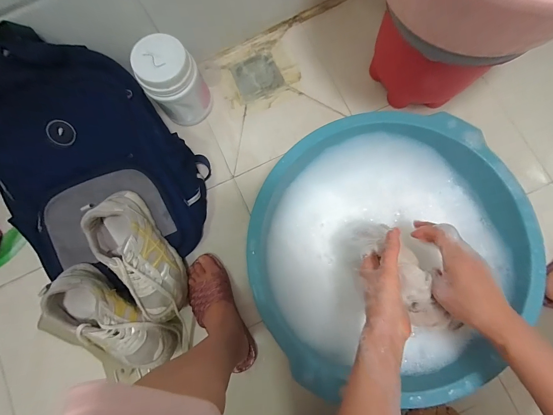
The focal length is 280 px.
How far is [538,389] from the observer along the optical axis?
0.854 ft

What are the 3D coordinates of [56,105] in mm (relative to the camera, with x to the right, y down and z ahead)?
(-391, -181, 493)

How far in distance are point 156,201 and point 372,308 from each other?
0.43 m

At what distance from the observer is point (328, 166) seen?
45.5 cm

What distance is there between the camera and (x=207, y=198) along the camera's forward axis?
2.012ft

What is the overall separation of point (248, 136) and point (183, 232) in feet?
0.84

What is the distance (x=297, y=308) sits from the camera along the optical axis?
40.2cm

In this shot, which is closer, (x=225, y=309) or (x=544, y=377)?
(x=544, y=377)

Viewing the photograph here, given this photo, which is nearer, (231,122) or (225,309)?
(225,309)

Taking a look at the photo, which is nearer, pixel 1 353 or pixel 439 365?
pixel 439 365

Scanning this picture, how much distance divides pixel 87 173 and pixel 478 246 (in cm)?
69.5

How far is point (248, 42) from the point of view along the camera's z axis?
2.153 feet

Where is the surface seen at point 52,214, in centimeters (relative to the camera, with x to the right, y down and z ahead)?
(-42.6, 1.3, 52.9)

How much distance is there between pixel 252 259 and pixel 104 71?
44.3 centimetres

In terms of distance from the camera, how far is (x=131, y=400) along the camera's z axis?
19.3cm

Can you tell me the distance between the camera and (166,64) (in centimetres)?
49.4

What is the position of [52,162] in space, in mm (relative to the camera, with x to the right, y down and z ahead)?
(-415, -83, 515)

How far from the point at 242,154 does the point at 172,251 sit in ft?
0.84

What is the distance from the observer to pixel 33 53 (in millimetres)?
446

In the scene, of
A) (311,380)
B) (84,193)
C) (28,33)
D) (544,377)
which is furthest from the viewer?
(84,193)

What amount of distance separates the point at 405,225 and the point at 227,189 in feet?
1.19

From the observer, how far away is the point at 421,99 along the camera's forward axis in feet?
1.88

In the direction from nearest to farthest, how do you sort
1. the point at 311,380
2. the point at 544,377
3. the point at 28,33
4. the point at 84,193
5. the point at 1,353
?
the point at 544,377
the point at 311,380
the point at 28,33
the point at 84,193
the point at 1,353
